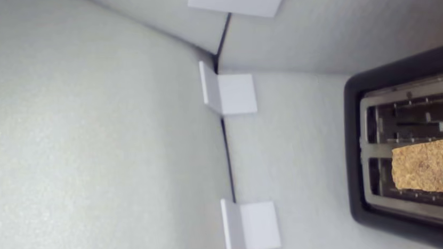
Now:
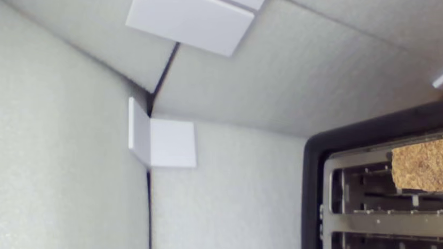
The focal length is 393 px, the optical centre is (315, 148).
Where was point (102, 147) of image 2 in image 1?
[186, 106]
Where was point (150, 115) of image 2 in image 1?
[217, 73]
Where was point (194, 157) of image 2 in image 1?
[255, 103]
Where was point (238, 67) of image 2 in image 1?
[281, 24]
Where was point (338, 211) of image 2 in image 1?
[374, 141]
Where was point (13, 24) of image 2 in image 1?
[105, 20]
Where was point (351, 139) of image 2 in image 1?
[381, 80]
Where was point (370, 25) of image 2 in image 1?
out of view
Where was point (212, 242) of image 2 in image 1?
[278, 170]
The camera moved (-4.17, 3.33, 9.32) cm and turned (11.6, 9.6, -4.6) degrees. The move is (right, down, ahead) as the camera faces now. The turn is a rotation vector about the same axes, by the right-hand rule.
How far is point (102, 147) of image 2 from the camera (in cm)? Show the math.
Same point in image 1: (186, 106)
Lens distortion: small
With the camera's turn undone = (186, 106) rotated by (-11.6, -9.6, 4.6) degrees = (110, 172)
Shift in y = 172 − 147 = 25 px
Pixels from centre = 172 − 148 = 24 px
Depth = (focal length × move down − pixels from centre × move ahead) ÷ shift = (393 × 3.33 − 24 × 9.32) ÷ 25 = (1308.69 − 223.68) ÷ 25 = 1085.01 ÷ 25 = 43.4 cm
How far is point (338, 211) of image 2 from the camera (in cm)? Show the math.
Same point in image 1: (374, 141)
Lens distortion: small
With the camera's turn undone = (374, 141) rotated by (-11.6, -9.6, 4.6) degrees = (305, 223)
Shift in x = 305 − 338 = -33 px
Pixels from centre = 305 − 315 = -10 px
Depth = (focal length × move right − pixels from centre × move ahead) ÷ shift = (393 × (-4.17) − (-10) × 9.32) ÷ (-33) = (-1638.81 − (-93.2)) ÷ (-33) = -1545.61 ÷ (-33) = 46.8 cm
